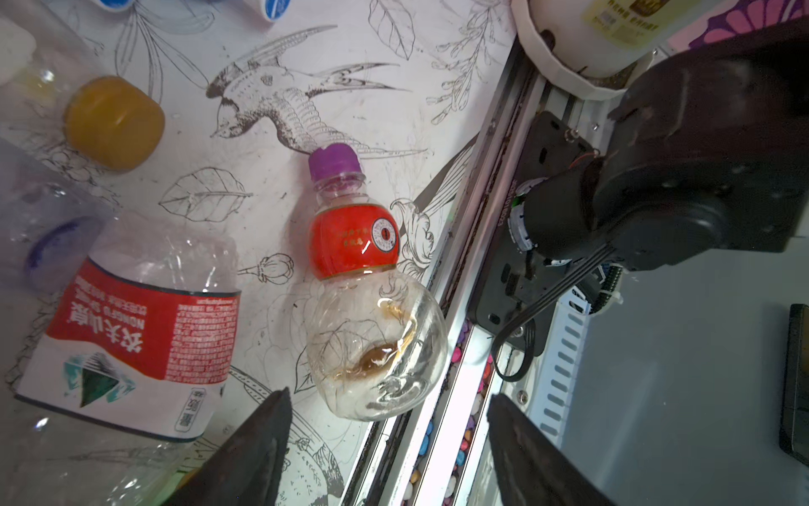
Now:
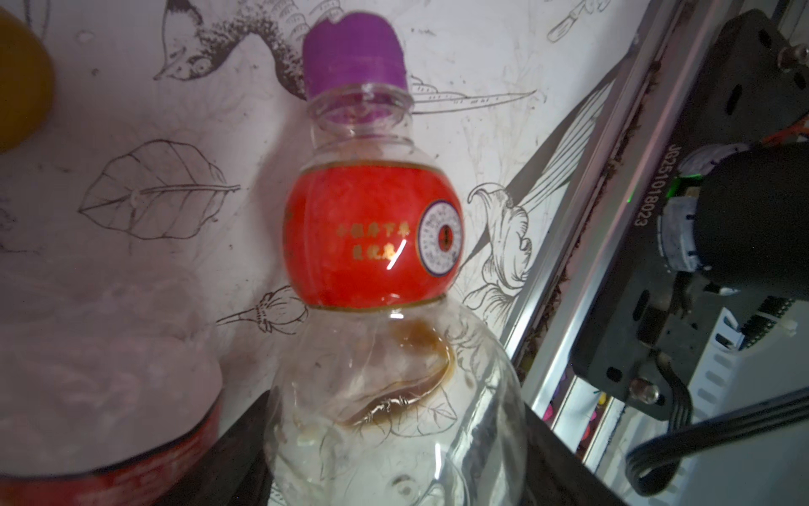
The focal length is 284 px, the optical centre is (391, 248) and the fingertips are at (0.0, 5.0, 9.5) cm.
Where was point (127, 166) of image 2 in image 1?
[190, 180]
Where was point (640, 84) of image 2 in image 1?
[498, 149]
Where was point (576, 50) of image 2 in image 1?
[449, 129]
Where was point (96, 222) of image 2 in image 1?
[167, 210]
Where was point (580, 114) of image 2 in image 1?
[456, 162]
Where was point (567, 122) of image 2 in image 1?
[448, 166]
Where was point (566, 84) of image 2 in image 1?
[445, 146]
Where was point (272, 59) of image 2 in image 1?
[275, 129]
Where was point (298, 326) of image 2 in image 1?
[285, 279]
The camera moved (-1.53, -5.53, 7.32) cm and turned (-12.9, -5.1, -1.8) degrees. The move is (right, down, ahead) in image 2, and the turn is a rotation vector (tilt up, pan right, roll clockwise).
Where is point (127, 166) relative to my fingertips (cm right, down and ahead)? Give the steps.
Same point in image 1: (190, 180)
Lens distortion: small
Corrected for the turn = (190, 180) rotated by (12.9, 5.1, 1.8) degrees = (214, 107)
Disparity in x = 214 − 127 = 87 px
Pixels from centre = 214 − 391 = -177 px
Depth = (focal length × move right − pixels from centre × move ahead) / disparity = (284 × (-1.53) − (-177) × 7.32) / 87 = (-434.52 − (-1295.64)) / 87 = 861.12 / 87 = 9.9 cm
Right of the camera ≈ -9.2 cm
Down from the camera ≈ -2.7 cm
From the fingertips = (right, down, depth) − fingertips = (-9.2, -2.7, 9.9) − (0.0, 5.0, 9.5) = (-9.2, -7.7, 0.4) cm
Between the fingers? no
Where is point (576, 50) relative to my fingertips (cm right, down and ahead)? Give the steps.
Same point in image 1: (449, 129)
Lens distortion: small
Corrected for the turn = (449, 129) rotated by (12.9, 5.1, 1.8) degrees = (491, 43)
Disparity in x = 491 − 576 = -85 px
Pixels from centre = 491 − 391 = 100 px
Depth = (focal length × move right − pixels from centre × move ahead) / disparity = (284 × (-1.53) − 100 × 7.32) / (-85) = (-434.52 − 732) / (-85) = -1166.52 / (-85) = 13.7 cm
Right of the camera ≈ 8.9 cm
Down from the camera ≈ -8.9 cm
From the fingertips = (right, down, depth) − fingertips = (8.9, -8.9, 13.7) − (0.0, 5.0, 9.5) = (8.9, -13.9, 4.2) cm
Between the fingers? no
